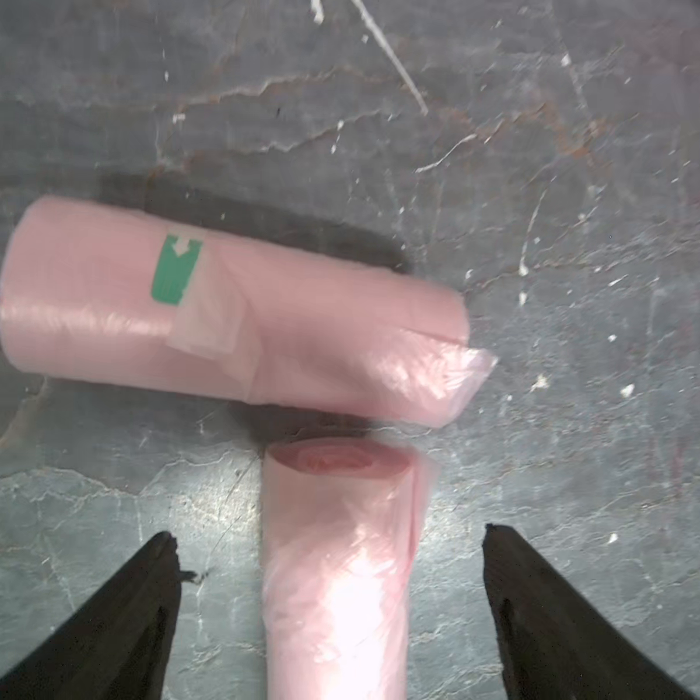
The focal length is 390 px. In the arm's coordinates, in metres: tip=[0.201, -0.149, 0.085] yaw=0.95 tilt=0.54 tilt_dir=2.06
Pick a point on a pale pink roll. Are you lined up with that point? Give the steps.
Pale pink roll: pixel (344, 489)
Going straight down, the gripper lands at: (311, 509)
Error right in the picture ≈ 0.010 m
Error up in the picture ≈ 0.006 m
Picture right, in the arm's axes = (cos(yaw), sin(yaw)) = (cos(0.95), sin(0.95)) = (0.582, 0.813)
Picture up, in the arm's axes = (-sin(yaw), cos(yaw)) = (-0.813, 0.582)
Move = error right × picture right + error up × picture up = 0.010 × (0.582, 0.813) + 0.006 × (-0.813, 0.582) = (0.001, 0.012) m
New position = tip + move = (0.201, -0.149) + (0.001, 0.012) = (0.202, -0.137) m
Length of the move = √(0.001² + 0.012²) = 0.012 m
Lined up (within 0.02 m)? 0.012 < 0.02, so yes
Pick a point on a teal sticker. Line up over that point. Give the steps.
Teal sticker: pixel (177, 261)
Going straight down, the gripper lands at: (311, 509)
Error right in the picture ≈ -0.039 m
Error up in the picture ≈ 0.069 m
Picture right, in the arm's axes = (cos(yaw), sin(yaw)) = (cos(0.95), sin(0.95)) = (0.582, 0.813)
Picture up, in the arm's axes = (-sin(yaw), cos(yaw)) = (-0.813, 0.582)
Move = error right × picture right + error up × picture up = -0.039 × (0.582, 0.813) + 0.069 × (-0.813, 0.582) = (-0.079, 0.008) m
New position = tip + move = (0.201, -0.149) + (-0.079, 0.008) = (0.122, -0.141) m
Length of the move = √((-0.079)² + 0.008²) = 0.079 m
Lined up already (within 0.02 m)? 0.079 ≥ 0.02, so no
